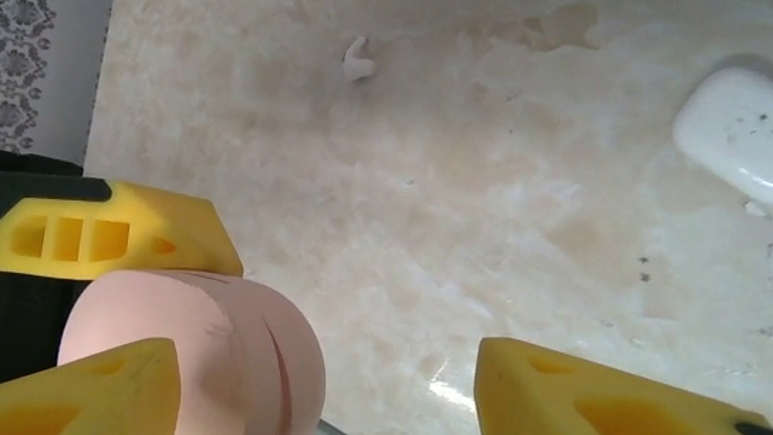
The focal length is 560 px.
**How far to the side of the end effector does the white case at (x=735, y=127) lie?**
0.176 m right

